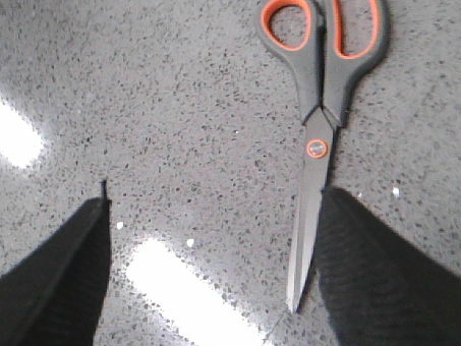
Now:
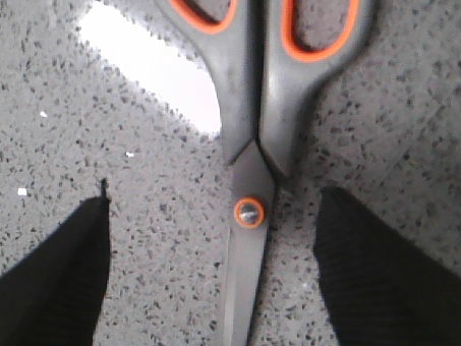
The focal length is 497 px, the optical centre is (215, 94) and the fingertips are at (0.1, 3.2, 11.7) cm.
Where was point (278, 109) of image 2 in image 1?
[334, 85]
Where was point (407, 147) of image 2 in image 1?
[416, 109]
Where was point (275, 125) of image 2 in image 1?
[332, 93]
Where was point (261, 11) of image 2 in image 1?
[323, 42]
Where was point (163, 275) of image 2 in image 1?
[254, 208]
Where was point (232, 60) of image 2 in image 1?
[306, 62]
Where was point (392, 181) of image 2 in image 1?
[409, 131]
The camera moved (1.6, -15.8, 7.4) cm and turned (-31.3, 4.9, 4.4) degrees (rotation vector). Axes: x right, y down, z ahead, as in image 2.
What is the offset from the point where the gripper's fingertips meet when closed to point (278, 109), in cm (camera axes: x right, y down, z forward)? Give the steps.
Same point in image 1: (334, 85)
Lens distortion: small
Corrected for the turn = (334, 85) rotated by (31.3, -4.9, -4.4) degrees = (294, -227)
Disparity in y = -227 − 109 = -336 px
Pixels from centre = -227 − 94 = -321 px
Depth = (focal length × move down − pixels from centre × move ahead) ÷ disparity = (497 × (-15.8) − (-321) × 7.4) ÷ (-336) = (-7852.6 − (-2375.4)) ÷ (-336) = -5477.2 ÷ (-336) = 16.3 cm
Right of the camera = (x − centre x) × depth ÷ focal length = (278 − 215) × 16.3 ÷ 497 = 2.1 cm
Down from the camera = (y − centre y) × depth ÷ focal length = (109 − 94) × 16.3 ÷ 497 = 0.5 cm
From the fingertips = (right, down, depth) − fingertips = (2.1, 0.5, 16.3) − (0.1, 3.2, 11.7) = (2.0, -2.7, 4.6) cm
Between the fingers? no
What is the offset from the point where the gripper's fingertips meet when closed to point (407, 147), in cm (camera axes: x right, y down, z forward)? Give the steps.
Same point in image 1: (416, 109)
Lens distortion: small
Corrected for the turn = (416, 109) rotated by (31.3, -4.9, -4.4) degrees = (383, -200)
Disparity in y = -200 − 147 = -347 px
Pixels from centre = -200 − 94 = -294 px
Depth = (focal length × move down − pixels from centre × move ahead) ÷ disparity = (497 × (-15.8) − (-294) × 7.4) ÷ (-347) = (-7852.6 − (-2175.6)) ÷ (-347) = -5677 ÷ (-347) = 16.4 cm
Right of the camera = (x − centre x) × depth ÷ focal length = (407 − 215) × 16.4 ÷ 497 = 6.3 cm
Down from the camera = (y − centre y) × depth ÷ focal length = (147 − 94) × 16.4 ÷ 497 = 1.7 cm
From the fingertips = (right, down, depth) − fingertips = (6.3, 1.7, 16.4) − (0.1, 3.2, 11.7) = (6.2, -1.5, 4.7) cm
Between the fingers? no
